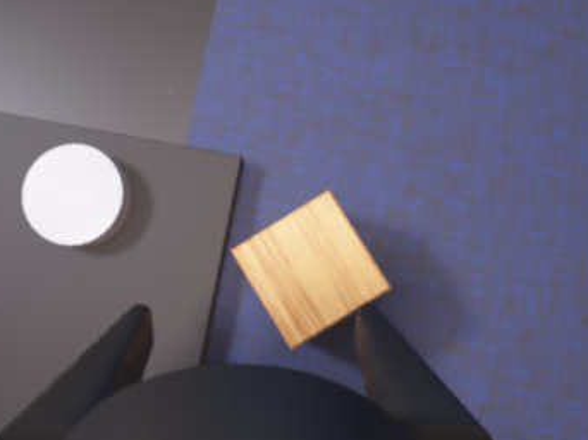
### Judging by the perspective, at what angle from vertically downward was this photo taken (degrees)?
6 degrees

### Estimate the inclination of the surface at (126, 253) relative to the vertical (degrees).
90 degrees

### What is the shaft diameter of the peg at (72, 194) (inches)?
2.0 in

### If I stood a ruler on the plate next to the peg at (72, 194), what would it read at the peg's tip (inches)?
0.6 in

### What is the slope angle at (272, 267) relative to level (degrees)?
0 degrees

